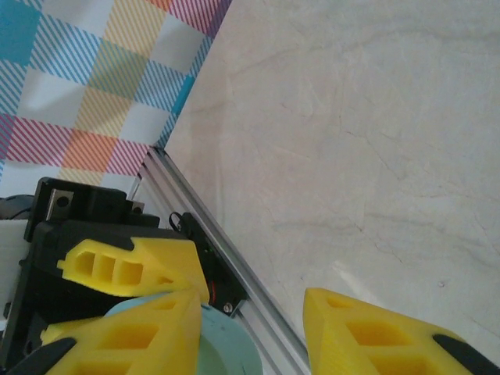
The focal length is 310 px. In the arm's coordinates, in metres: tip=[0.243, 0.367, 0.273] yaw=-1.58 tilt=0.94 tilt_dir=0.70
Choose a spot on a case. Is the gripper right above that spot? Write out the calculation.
Case: at (227, 355)
Spot straight below the gripper: (439, 266)
Error right in the picture: about -0.009 m
Error up in the picture: about -0.015 m
Picture right, in the arm's axes = (cos(yaw), sin(yaw)) = (cos(-1.58), sin(-1.58)) = (-0.009, -1.000)
Picture up, in the arm's axes = (-sin(yaw), cos(yaw)) = (1.000, -0.009)
Move = error right * picture right + error up * picture up = -0.009 * (-0.009, -1.000) + (-0.015) * (1.000, -0.009) = (-0.015, 0.009) m
Goal = tip + move = (0.243, 0.367) + (-0.015, 0.009) = (0.228, 0.376) m
Length of the move = sqrt((-0.015)^2 + 0.009^2) = 0.017 m
Lined up (within 0.02 m)? 0.017 < 0.02, so yes
